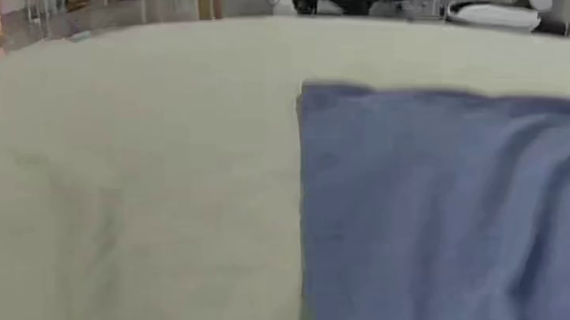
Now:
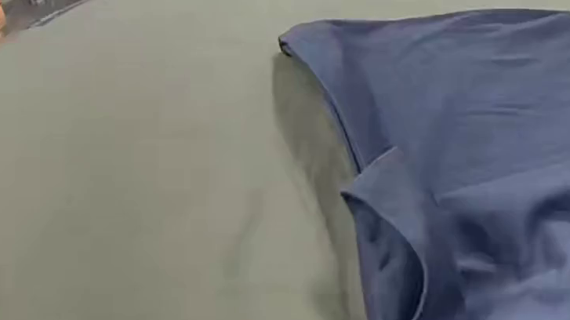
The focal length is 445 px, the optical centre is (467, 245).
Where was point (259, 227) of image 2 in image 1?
[300, 181]
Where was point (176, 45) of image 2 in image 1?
[220, 83]
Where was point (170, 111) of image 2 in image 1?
[229, 122]
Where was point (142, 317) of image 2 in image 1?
[228, 209]
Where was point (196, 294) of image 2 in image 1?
[263, 203]
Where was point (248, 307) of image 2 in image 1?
[295, 210]
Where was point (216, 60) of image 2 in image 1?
[256, 97]
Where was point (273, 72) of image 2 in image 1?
[299, 111]
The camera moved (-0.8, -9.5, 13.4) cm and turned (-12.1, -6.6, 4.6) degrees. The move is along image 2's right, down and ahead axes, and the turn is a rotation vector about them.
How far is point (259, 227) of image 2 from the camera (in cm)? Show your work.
Match in image 1: (300, 181)
Lens distortion: too large to triangulate
Estimated depth ~ 16.5 cm
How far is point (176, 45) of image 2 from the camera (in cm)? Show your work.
Match in image 1: (220, 83)
Lens distortion: too large to triangulate
Estimated depth ~ 31.2 cm
